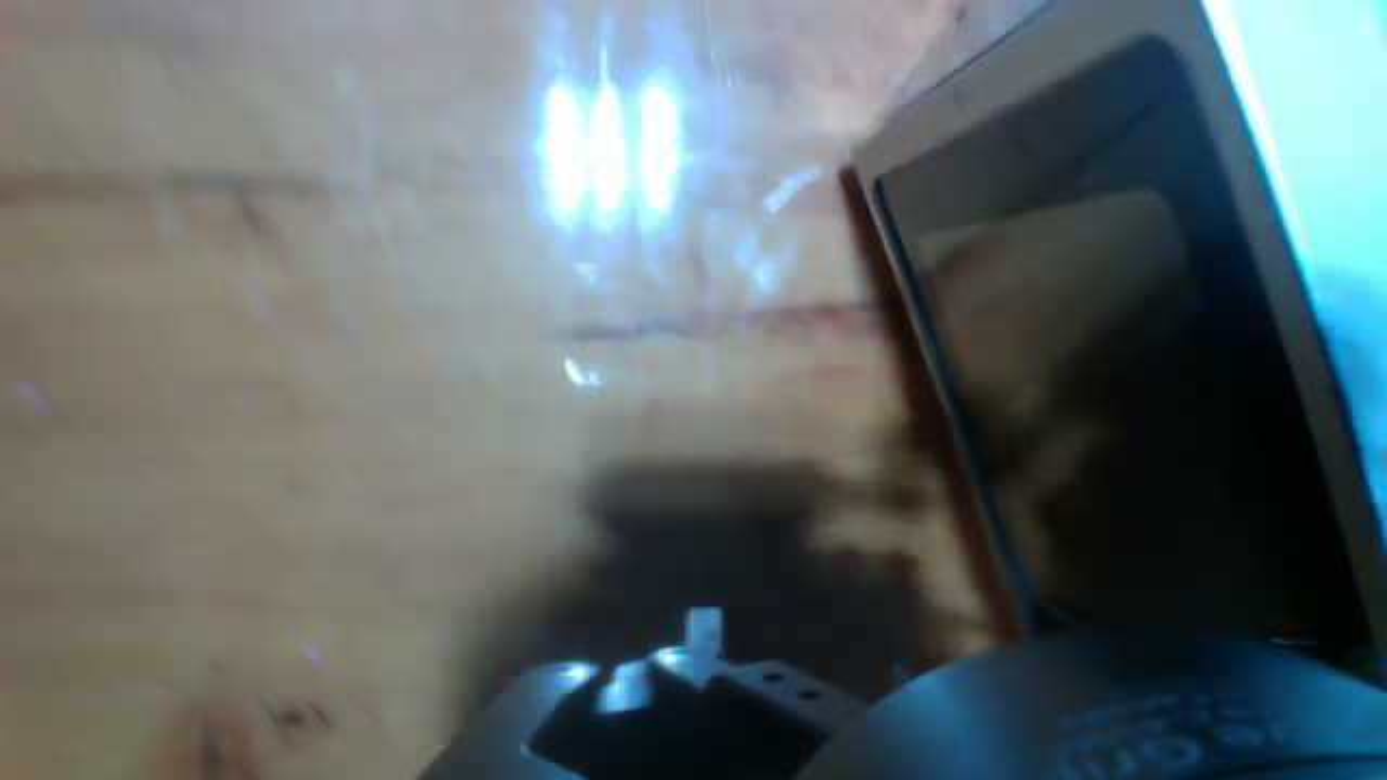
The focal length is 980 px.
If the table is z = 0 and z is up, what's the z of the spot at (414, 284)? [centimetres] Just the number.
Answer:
0.0
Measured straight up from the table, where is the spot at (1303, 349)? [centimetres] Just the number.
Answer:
26.2
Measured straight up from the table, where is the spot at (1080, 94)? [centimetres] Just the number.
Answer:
21.7
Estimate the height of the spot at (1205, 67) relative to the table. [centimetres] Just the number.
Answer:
26.1
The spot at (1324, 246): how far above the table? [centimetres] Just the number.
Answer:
26.8
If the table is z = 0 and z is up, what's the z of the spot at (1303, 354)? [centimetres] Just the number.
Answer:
26.1
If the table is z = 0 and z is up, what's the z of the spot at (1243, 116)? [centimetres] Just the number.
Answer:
26.6
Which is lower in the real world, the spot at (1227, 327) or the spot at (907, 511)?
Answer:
spot at (907, 511)
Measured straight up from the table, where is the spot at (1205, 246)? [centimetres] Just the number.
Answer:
24.1
